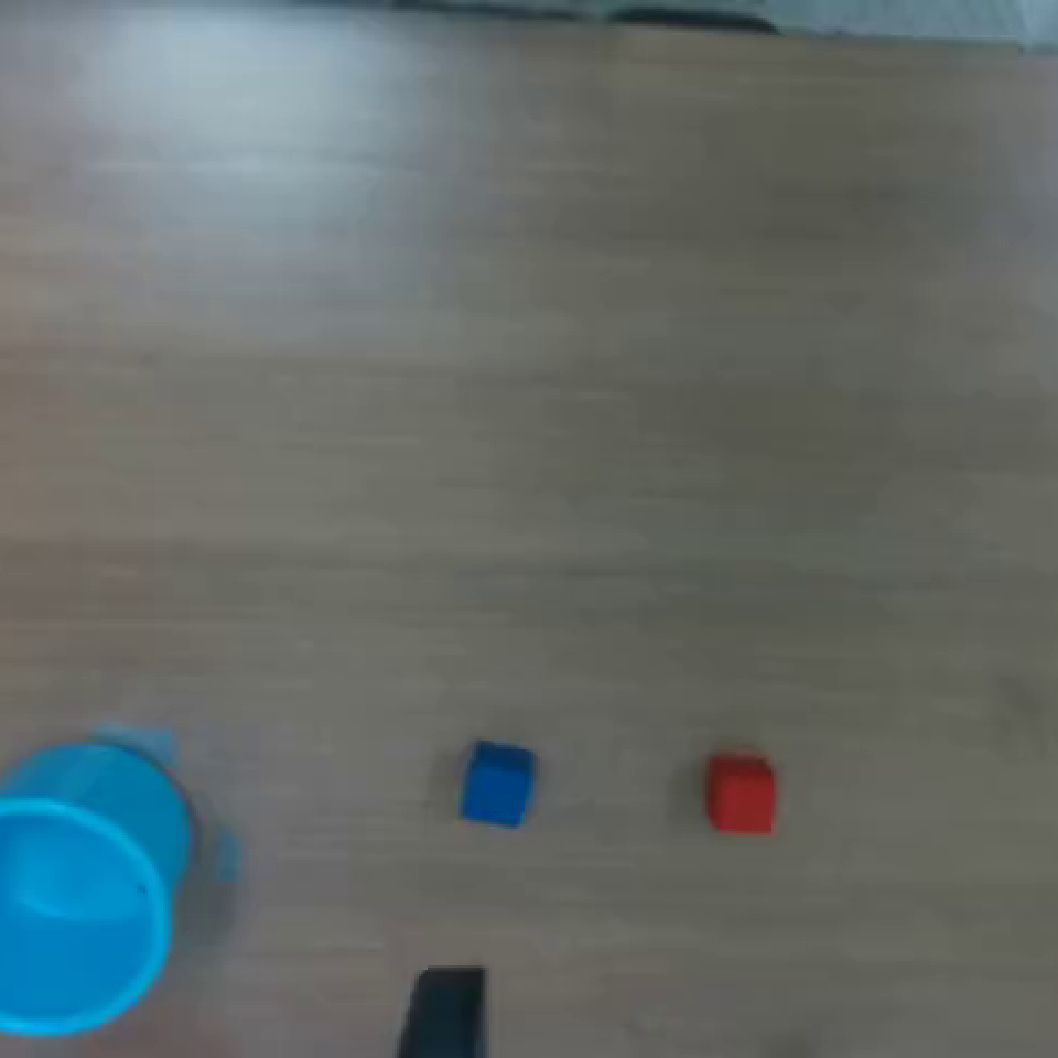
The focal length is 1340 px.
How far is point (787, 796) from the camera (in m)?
0.595
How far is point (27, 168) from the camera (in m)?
0.509
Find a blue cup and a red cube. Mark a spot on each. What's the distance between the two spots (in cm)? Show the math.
Blue cup: pixel (34, 915), depth ≈ 57.6 cm
Red cube: pixel (739, 781), depth ≈ 56.4 cm
Gap in the image plane ≈ 30.3 cm
Depth gap = 57.6 − 56.4 = 1.2 cm
Total distance = √(gap in the image plane² + depth gap²) = √(30.3² + 1.2²) = 30.3 cm
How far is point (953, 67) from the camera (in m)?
0.523
